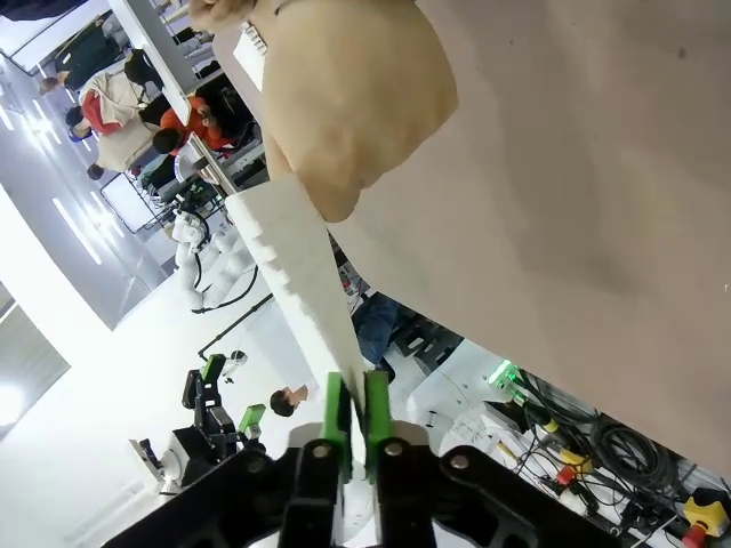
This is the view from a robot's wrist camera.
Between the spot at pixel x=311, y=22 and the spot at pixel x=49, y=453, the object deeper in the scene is the spot at pixel x=49, y=453.
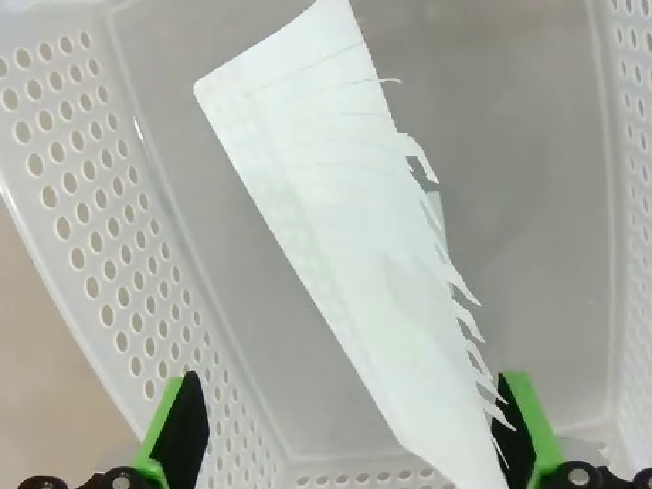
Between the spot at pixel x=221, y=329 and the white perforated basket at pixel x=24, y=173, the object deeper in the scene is the spot at pixel x=221, y=329.
